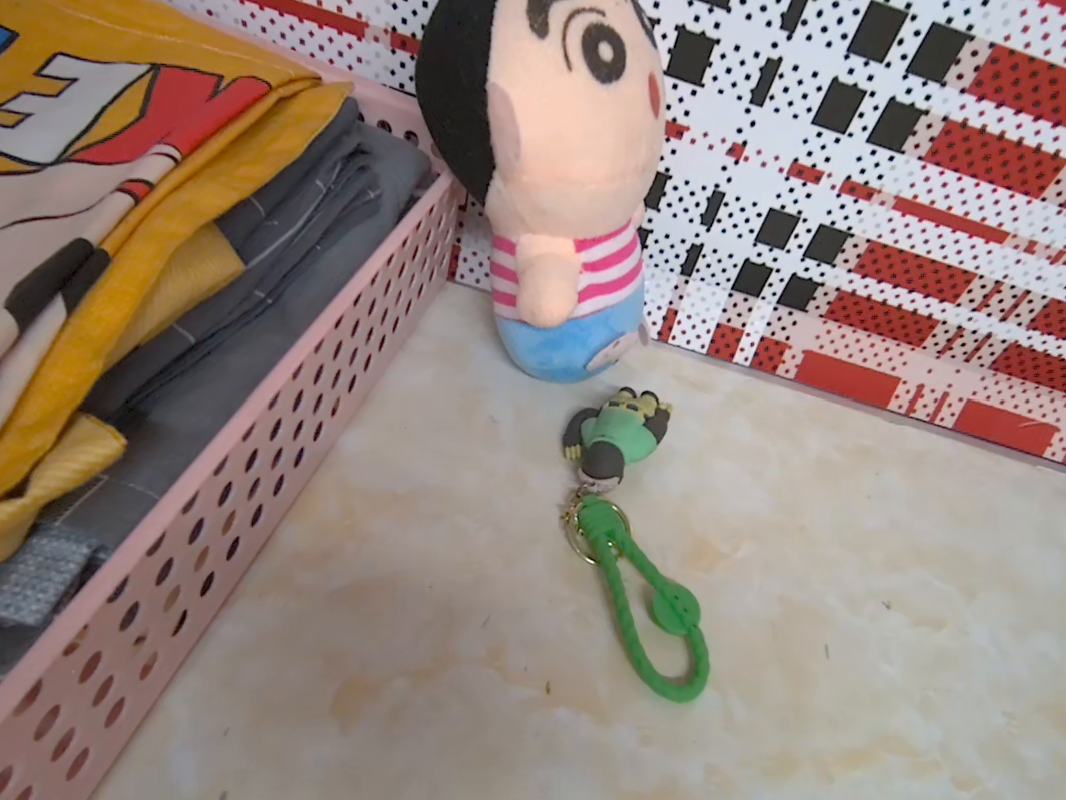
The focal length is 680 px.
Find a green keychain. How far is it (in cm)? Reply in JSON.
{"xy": [610, 435], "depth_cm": 32.3}
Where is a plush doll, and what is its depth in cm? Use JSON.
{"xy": [537, 76], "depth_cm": 24.8}
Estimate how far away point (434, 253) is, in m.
0.355
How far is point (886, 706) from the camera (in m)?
0.294
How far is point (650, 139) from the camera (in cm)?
28.4
